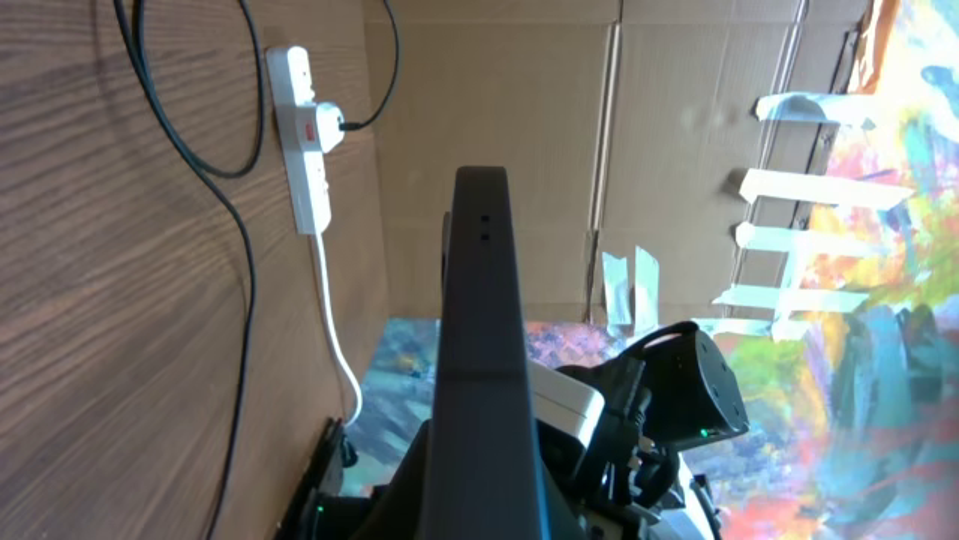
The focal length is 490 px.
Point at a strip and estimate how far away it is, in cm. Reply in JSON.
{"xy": [827, 189], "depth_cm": 93.1}
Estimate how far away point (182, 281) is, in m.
0.369
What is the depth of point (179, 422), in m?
0.367
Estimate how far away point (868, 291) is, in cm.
102.2
